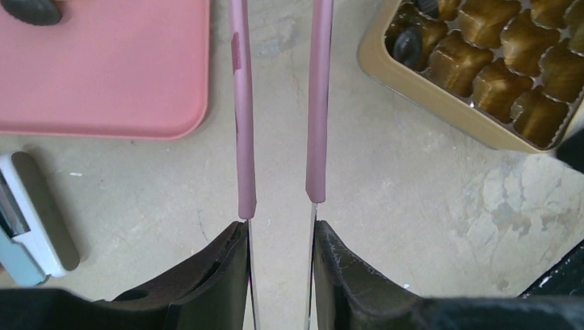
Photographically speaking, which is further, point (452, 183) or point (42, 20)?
point (452, 183)

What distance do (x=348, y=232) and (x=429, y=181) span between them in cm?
9.3

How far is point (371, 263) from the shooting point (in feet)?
1.092

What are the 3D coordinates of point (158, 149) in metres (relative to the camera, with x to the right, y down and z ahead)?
(-0.113, -0.013, 0.297)

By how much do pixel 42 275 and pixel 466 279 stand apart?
15.04 inches

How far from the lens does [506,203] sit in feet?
1.129

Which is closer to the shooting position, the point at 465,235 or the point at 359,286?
the point at 359,286

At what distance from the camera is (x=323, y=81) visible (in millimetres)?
136

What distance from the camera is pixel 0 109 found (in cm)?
27.6

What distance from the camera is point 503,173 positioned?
0.340 m

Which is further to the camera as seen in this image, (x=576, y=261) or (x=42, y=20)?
(x=576, y=261)

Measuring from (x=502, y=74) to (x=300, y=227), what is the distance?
0.709ft

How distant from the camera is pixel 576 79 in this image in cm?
28.5

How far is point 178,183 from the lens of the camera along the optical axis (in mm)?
302

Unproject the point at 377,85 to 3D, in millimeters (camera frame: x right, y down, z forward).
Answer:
(78, -72, 314)

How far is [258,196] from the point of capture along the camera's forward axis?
1.023 feet

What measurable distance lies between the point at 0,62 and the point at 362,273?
0.324 m

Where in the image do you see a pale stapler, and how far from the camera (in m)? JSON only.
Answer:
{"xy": [24, 215], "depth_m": 0.262}
